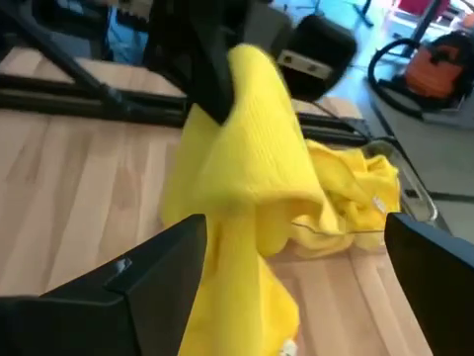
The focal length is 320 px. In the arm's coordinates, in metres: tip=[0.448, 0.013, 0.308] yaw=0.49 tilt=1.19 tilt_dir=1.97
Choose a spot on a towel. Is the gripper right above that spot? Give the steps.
Towel: at (247, 168)
Where the gripper would land: below the image
Error right in the image ≈ -0.021 m
Error up in the image ≈ 0.028 m
Image right, in the arm's axes = (cos(yaw), sin(yaw)) = (cos(0.49), sin(0.49)) = (0.882, 0.471)
Image up, in the arm's axes = (-sin(yaw), cos(yaw)) = (-0.471, 0.882)
Move = error right × image right + error up × image up = -0.021 × (0.882, 0.471) + 0.028 × (-0.471, 0.882) = (-0.032, 0.015) m
Target = tip + move = (0.448, 0.013) + (-0.032, 0.015) = (0.416, 0.028) m
Distance to move = √((-0.032)² + 0.015²) = 0.035 m
Lined up (within 0.02 m)? 0.035 ≥ 0.02, so no
